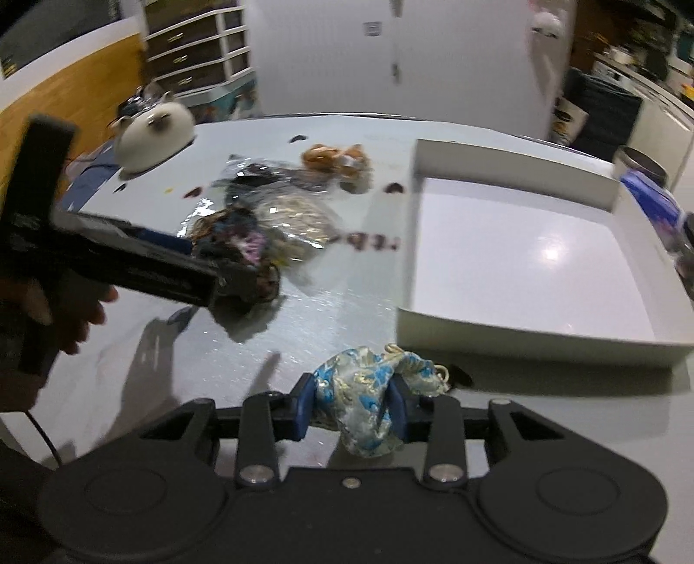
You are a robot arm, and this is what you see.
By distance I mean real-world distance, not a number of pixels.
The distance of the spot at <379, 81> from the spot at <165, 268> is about 115.0cm.
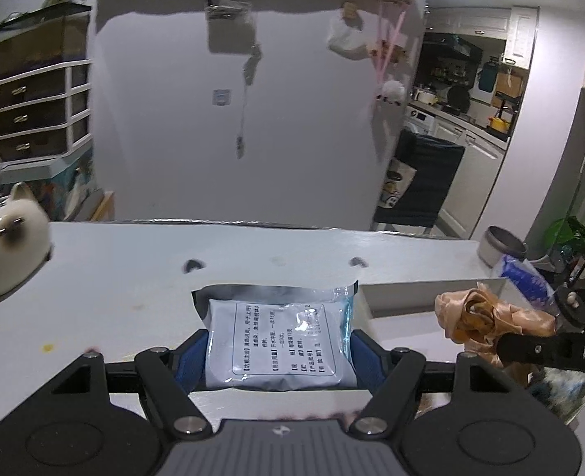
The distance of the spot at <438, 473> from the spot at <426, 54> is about 371.3cm.
